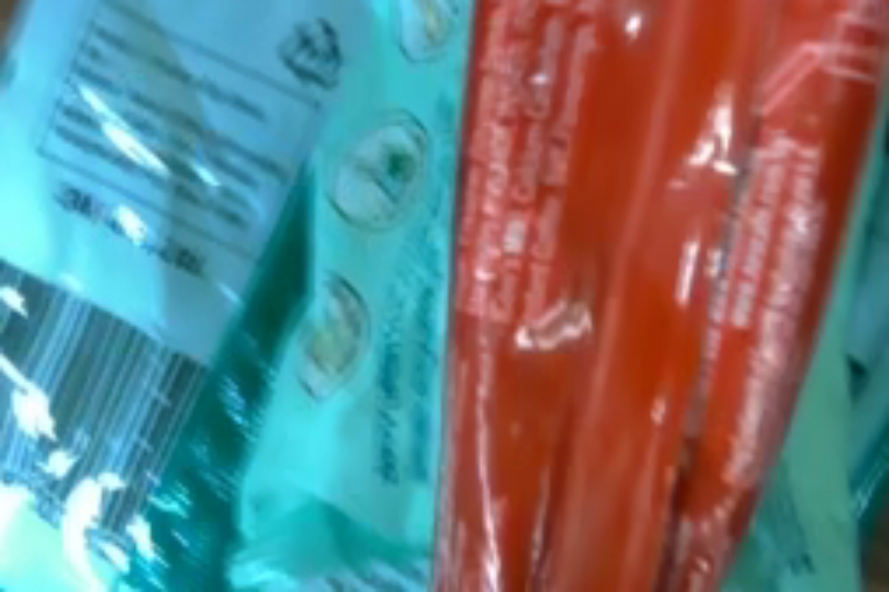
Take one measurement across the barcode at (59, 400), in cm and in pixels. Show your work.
Physical size ~ 2.7 cm
Endpoints: (19, 483), (103, 314)
Apparent size = sqrt((103 - 19)**2 + (483 - 314)**2) = 189 px
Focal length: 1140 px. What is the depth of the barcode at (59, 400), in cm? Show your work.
Depth = focal length * physical size / apparent size = 1140 * 2.7 / 189 = 16.3 cm
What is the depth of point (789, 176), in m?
0.081
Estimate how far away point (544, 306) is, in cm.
8.4
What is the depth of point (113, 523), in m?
0.157
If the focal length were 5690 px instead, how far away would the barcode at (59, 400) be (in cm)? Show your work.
Depth = focal length * physical size / apparent size = 5690 * 2.7 / 189 = 81.3 cm
